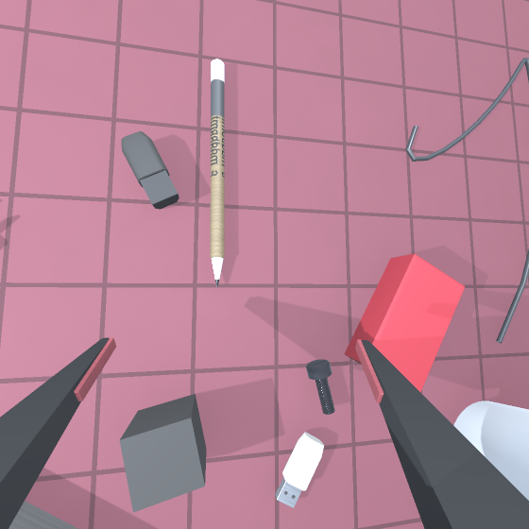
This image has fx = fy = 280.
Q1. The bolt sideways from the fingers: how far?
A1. right: 1.8 inches

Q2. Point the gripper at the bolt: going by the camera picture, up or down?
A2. down

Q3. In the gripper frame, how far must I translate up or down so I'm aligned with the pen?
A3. up: 2.2 inches

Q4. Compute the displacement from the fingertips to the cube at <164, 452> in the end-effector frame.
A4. left: 1.4 inches, down: 2.2 inches, back: 0.6 inches

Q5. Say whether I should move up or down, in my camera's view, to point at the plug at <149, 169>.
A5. up

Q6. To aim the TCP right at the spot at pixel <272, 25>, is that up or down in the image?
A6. up

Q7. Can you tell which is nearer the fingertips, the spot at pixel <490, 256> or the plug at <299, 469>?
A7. the plug at <299, 469>

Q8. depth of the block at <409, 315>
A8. 6.6 inches

